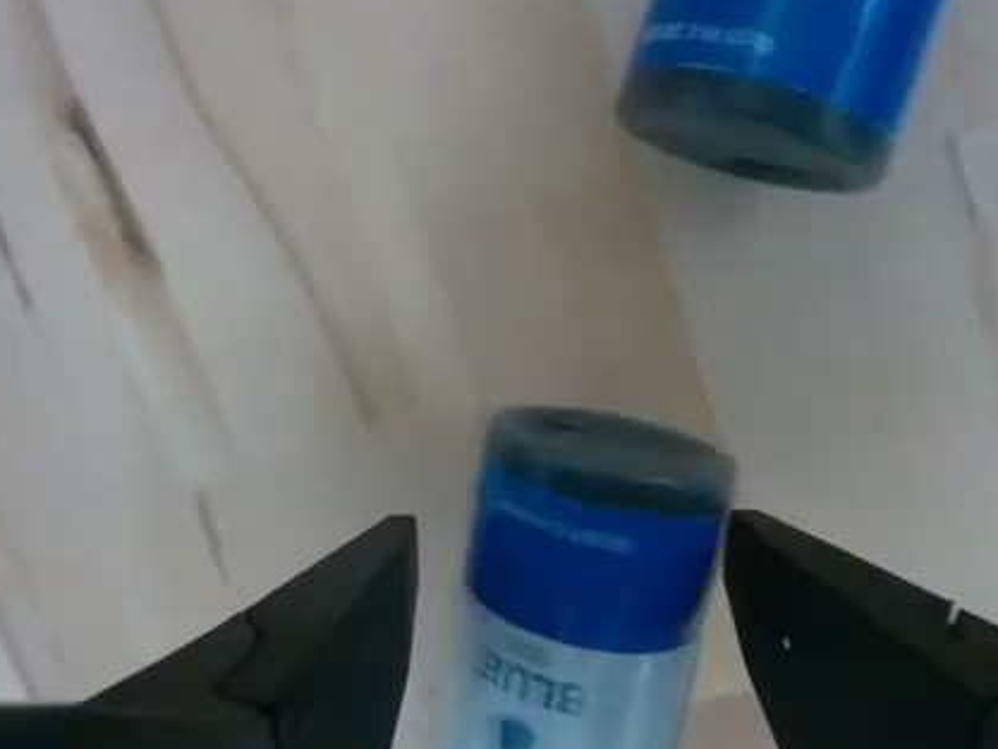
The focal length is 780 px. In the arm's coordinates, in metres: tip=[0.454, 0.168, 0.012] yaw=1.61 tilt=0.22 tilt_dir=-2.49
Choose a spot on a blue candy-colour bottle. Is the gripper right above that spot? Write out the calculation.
Blue candy-colour bottle: pixel (604, 489)
Where the gripper would land: (581, 547)
Gap right in the image ≈ 0.004 m
Gap up in the image ≈ 0.014 m
Image right, in the arm's axes = (cos(yaw), sin(yaw)) = (cos(1.61), sin(1.61)) = (-0.039, 0.999)
Image up, in the arm's axes = (-sin(yaw), cos(yaw)) = (-0.999, -0.039)
Move = gap right × image right + gap up × image up = 0.004 × (-0.039, 0.999) + 0.014 × (-0.999, -0.039) = (-0.014, 0.003) m
New position = tip + move = (0.454, 0.168) + (-0.014, 0.003) = (0.440, 0.171) m
Length of the move = √((-0.014)² + 0.003²) = 0.014 m
Lined up (within 0.02 m)? 0.014 < 0.02, so yes
